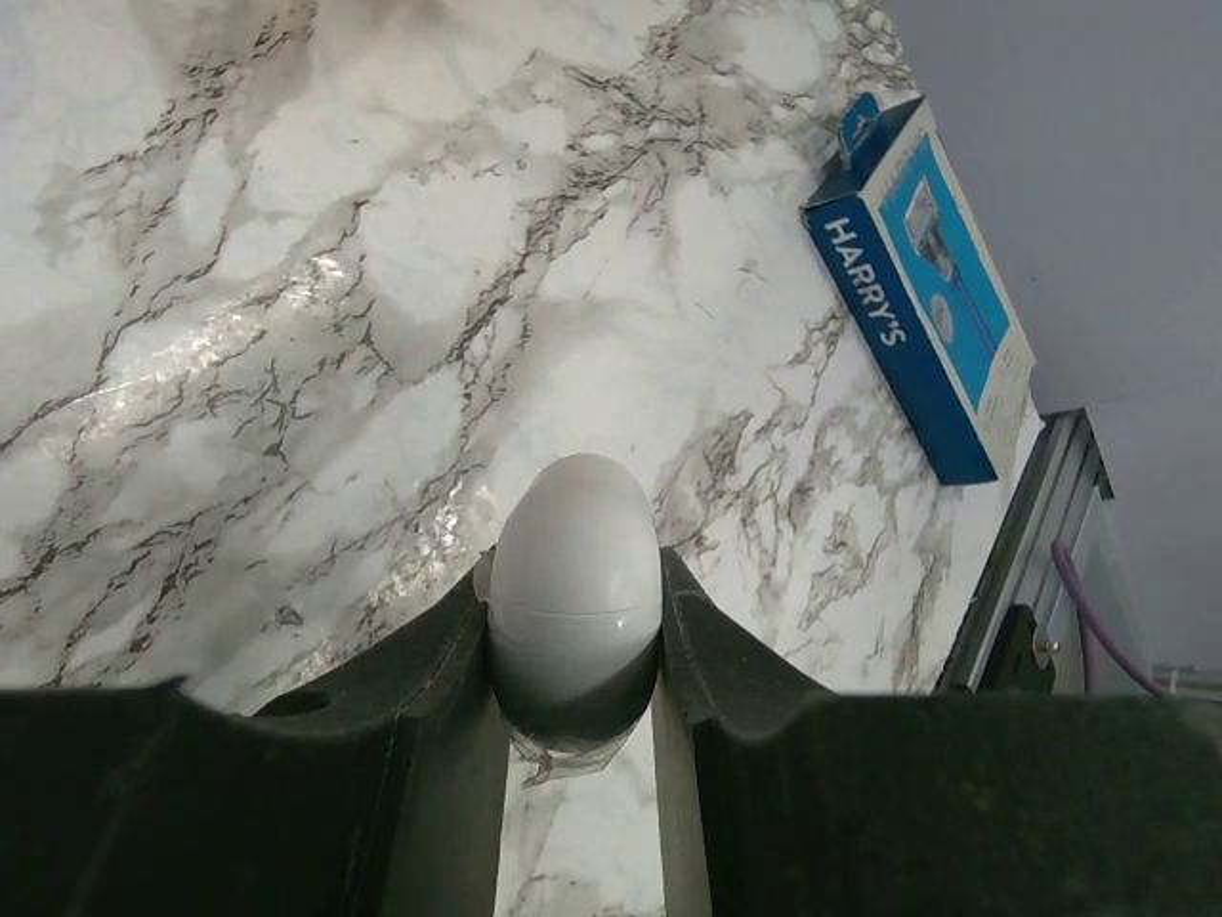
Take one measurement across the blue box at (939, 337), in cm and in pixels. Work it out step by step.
Real span ≈ 21.3 cm
Edges: (846, 115), (998, 476)
Span in pixels = √((998 - 846)² + (476 - 115)²) = 392 px
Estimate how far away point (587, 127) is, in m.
0.280
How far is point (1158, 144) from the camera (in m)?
0.472
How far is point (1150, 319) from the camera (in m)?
0.539
